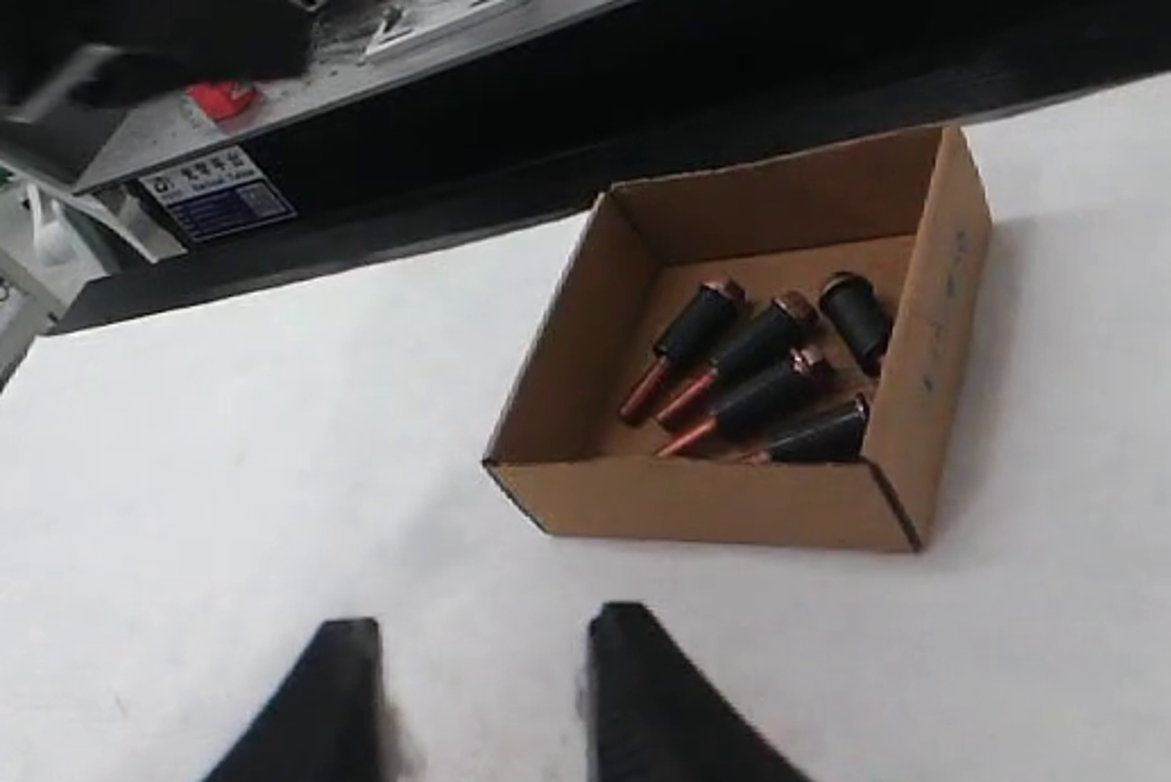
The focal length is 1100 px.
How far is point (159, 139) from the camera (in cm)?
82.8
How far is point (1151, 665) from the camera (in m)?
0.302
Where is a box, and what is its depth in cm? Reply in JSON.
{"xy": [884, 506], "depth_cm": 33.3}
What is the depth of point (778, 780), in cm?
8.6
